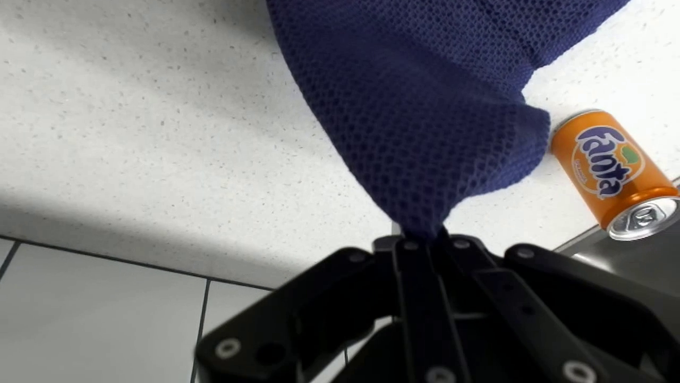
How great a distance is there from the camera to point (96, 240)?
428 millimetres

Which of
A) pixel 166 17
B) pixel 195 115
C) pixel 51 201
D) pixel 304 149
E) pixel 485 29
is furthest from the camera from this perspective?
pixel 51 201

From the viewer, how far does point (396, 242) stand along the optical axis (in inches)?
5.09

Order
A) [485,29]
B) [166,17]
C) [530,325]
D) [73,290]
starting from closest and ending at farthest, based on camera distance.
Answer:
[530,325], [485,29], [166,17], [73,290]

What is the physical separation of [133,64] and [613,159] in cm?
37.1

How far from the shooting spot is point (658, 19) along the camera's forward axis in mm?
286

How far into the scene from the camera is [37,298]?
398 mm

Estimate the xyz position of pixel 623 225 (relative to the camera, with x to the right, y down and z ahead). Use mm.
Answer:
(218, 30, 302)

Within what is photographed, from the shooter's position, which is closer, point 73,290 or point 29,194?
point 29,194

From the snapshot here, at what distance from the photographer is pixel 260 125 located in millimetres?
329

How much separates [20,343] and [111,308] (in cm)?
7.9

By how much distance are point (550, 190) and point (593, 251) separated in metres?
0.176

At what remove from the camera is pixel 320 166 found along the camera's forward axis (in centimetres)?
37.1

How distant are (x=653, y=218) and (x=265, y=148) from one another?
316 millimetres

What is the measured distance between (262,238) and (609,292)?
15.35 inches

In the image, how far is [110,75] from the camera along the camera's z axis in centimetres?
28.2

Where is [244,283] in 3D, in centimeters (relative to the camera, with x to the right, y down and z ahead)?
(-13.4, 13.1, 52.6)

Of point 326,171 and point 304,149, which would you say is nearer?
point 304,149

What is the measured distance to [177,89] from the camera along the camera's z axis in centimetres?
29.5

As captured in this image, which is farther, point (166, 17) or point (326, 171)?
point (326, 171)

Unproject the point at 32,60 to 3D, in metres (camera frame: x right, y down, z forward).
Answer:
(-0.216, -0.087, 0.269)

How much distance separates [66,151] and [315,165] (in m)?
0.214

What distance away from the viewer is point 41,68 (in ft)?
0.898
